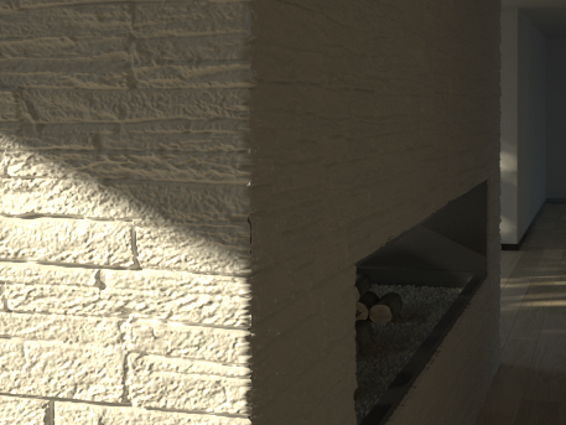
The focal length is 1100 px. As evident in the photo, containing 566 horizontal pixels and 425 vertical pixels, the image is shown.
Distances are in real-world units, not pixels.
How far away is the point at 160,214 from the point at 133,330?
0.17m

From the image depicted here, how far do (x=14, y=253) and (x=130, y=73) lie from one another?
32cm

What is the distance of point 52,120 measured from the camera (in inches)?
61.2

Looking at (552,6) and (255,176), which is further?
(552,6)

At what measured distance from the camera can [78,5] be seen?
1532mm

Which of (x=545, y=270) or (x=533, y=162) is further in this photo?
(x=533, y=162)

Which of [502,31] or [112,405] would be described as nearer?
[112,405]

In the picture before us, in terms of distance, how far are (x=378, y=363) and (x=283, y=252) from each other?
1.77 meters

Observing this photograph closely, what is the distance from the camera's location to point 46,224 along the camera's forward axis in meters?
1.57

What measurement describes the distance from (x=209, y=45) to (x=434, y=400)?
1889 mm

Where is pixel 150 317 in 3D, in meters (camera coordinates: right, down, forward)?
(-0.19, 0.15, 1.55)

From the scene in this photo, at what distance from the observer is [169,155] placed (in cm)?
151

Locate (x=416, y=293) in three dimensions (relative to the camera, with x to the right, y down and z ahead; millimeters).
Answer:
(533, 319, 4484)

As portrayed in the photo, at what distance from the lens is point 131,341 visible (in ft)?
5.07

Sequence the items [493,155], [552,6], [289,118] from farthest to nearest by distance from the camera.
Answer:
[552,6] > [493,155] > [289,118]

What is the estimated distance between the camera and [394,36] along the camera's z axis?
8.09 ft

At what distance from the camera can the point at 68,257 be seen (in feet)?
5.12

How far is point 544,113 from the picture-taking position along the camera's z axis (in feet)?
42.2

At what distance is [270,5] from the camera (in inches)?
60.6

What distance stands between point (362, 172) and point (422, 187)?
75 centimetres

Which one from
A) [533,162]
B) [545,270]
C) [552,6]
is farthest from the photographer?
[533,162]

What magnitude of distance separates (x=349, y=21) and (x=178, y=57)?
0.63 meters

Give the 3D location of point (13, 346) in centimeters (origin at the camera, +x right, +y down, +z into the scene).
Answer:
(-40, 20, 160)
